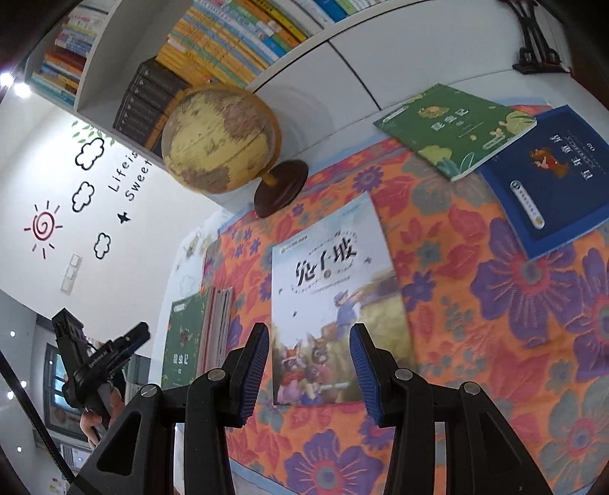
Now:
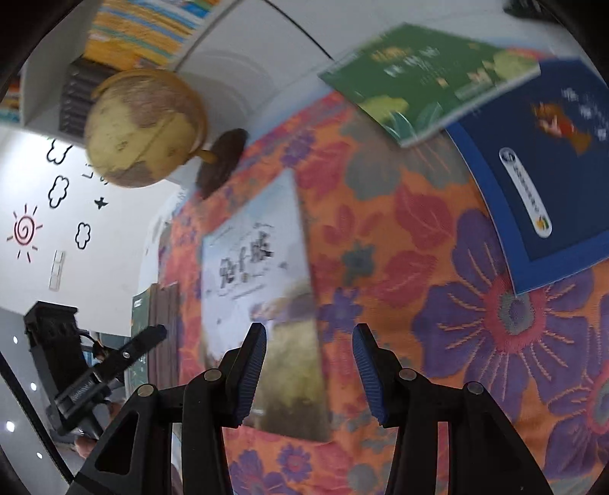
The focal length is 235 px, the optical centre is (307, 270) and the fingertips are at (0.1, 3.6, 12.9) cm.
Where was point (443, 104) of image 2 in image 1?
[476, 153]
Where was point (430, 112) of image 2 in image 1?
[469, 159]
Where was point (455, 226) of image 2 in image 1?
[488, 228]
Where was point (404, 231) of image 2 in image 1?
[457, 233]
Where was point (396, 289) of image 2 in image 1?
[457, 268]
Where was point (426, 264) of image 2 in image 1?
[474, 251]
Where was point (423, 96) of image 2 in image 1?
[462, 147]
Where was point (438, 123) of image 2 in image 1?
[473, 166]
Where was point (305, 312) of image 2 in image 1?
[390, 292]
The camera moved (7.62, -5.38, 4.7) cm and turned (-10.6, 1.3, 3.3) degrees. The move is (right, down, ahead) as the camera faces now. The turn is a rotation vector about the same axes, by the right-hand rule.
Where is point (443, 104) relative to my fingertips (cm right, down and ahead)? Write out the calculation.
Match in image 1: (476, 153)
Lens distortion: too large to triangulate
Depth ≈ 11.3 cm
Right of the camera ≈ 9.6 cm
Down from the camera ≈ -11.7 cm
From the fingertips = (right, down, depth) - fingertips = (9.6, -11.7, 11.3) - (0.1, 3.6, 12.9) = (9.5, -15.3, -1.6) cm
Would the fingertips close on that exact spot? no
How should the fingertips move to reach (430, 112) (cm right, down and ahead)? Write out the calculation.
Match in image 1: (469, 159)
Lens distortion: too large to triangulate
Depth ≈ 12.0 cm
Right of the camera ≈ 8.6 cm
Down from the camera ≈ -11.1 cm
From the fingertips = (right, down, depth) - fingertips = (8.6, -11.1, 12.0) - (0.1, 3.6, 12.9) = (8.5, -14.7, -0.9) cm
Would the fingertips close on that exact spot? no
